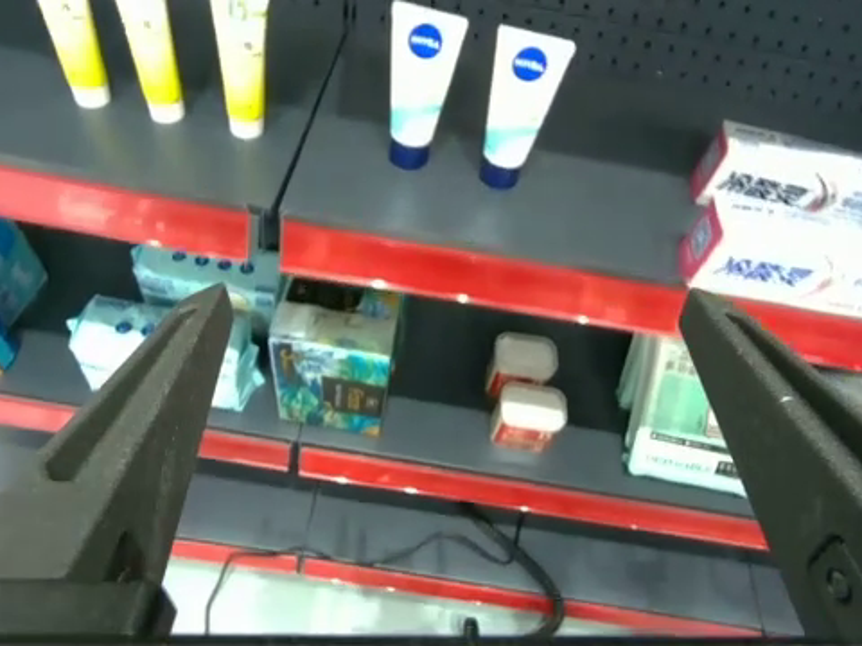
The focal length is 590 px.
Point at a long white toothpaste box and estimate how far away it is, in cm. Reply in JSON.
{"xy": [794, 259], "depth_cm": 41.4}
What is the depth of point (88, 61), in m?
0.450
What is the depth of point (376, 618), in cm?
108.8
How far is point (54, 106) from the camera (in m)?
0.465
